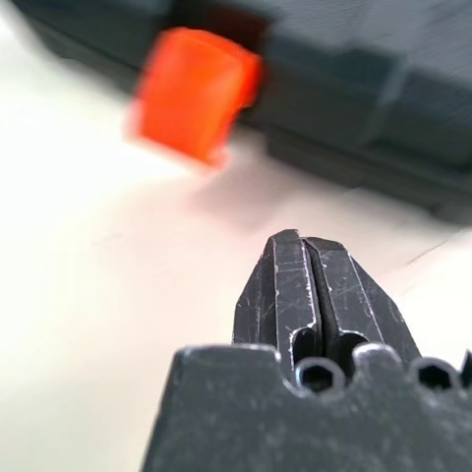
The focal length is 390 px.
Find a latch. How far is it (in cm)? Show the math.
Pixel: (195, 90)
Edge pixels: (170, 149), (218, 35)
Size in the image = √((218 − 170)² + (149 − 35)²) = 124 px
True size ≈ 3.7 cm
Depth = focal length × true size ÷ size in the image = 390 × 3.7 ÷ 124 = 11.6 cm
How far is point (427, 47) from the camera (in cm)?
11.4
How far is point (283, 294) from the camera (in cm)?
7.0
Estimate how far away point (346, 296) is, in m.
0.070
